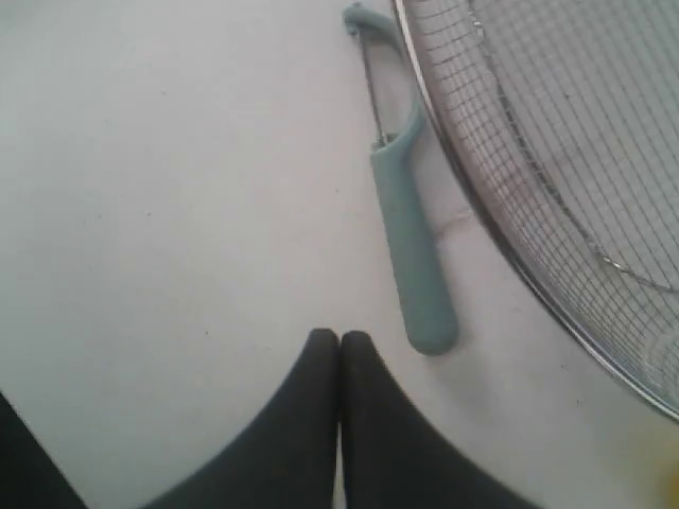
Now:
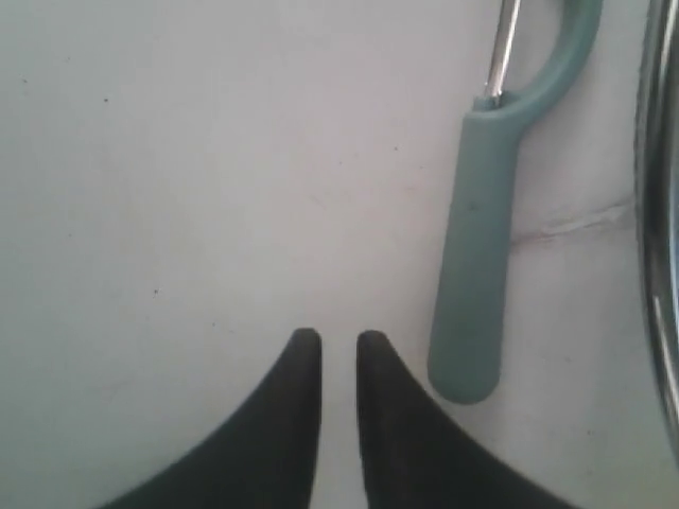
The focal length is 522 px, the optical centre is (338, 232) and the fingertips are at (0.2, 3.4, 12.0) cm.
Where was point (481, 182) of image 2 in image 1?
[390, 194]
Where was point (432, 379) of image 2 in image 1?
[413, 342]
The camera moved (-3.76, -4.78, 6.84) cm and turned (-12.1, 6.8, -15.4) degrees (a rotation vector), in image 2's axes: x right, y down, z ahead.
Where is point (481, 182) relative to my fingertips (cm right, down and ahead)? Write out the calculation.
Match in image 1: (390, 194)
Lens distortion: small
Corrected for the turn = (390, 194) rotated by (12.1, -6.8, 15.4) degrees = (353, 89)
Shift in x = 353 - 481 = -128 px
Pixels from centre = 353 - 338 = 15 px
Depth = (focal length · move right - pixels from centre · move ahead) / shift = (522 · (-3.76) - 15 · 6.84) / (-128) = (-1962.72 - 102.6) / (-128) = -2065.32 / (-128) = 16.1 cm
Right of the camera = (x - centre x) · depth / focal length = (481 - 338) · 16.1 / 522 = 4.4 cm
Down from the camera = (y - centre y) · depth / focal length = (182 - 232) · 16.1 / 522 = -1.5 cm
Offset = (right, down, depth) - fingertips = (4.4, -1.5, 16.1) - (0.2, 3.4, 12.0) = (4.2, -4.9, 4.1) cm
If I closed now, would that point be between the fingertips? no
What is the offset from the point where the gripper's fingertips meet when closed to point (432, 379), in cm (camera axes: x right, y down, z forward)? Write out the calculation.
Match in image 1: (413, 342)
Lens distortion: small
Corrected for the turn = (413, 342) rotated by (12.1, -6.8, 15.4) degrees = (334, 238)
Shift in y = 238 - 379 = -141 px
Pixels from centre = 238 - 232 = 6 px
Depth = (focal length · move down - pixels from centre · move ahead) / shift = (522 · (-4.78) - 6 · 6.84) / (-141) = (-2495.16 - 41.04) / (-141) = -2536.2 / (-141) = 18.0 cm
Right of the camera = (x - centre x) · depth / focal length = (432 - 338) · 18.0 / 522 = 3.2 cm
Down from the camera = (y - centre y) · depth / focal length = (379 - 232) · 18.0 / 522 = 5.1 cm
Offset = (right, down, depth) - fingertips = (3.2, 5.1, 18.0) - (0.2, 3.4, 12.0) = (3.0, 1.7, 6.0) cm
If I closed now, would that point be between the fingertips? no
